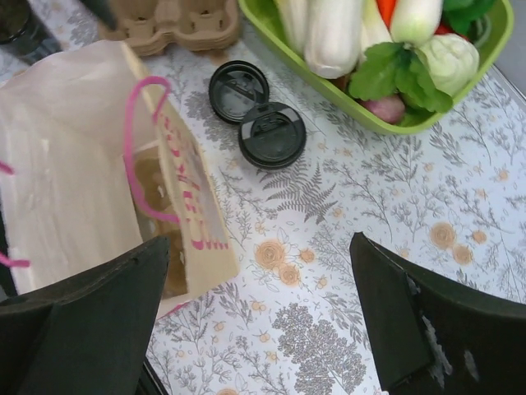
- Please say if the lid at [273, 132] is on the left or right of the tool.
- Right!
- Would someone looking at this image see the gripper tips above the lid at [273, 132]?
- No.
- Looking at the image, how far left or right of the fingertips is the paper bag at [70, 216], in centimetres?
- 19 centimetres to the left or so.
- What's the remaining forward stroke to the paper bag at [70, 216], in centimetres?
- Close to 11 centimetres.
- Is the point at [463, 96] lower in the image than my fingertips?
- No.
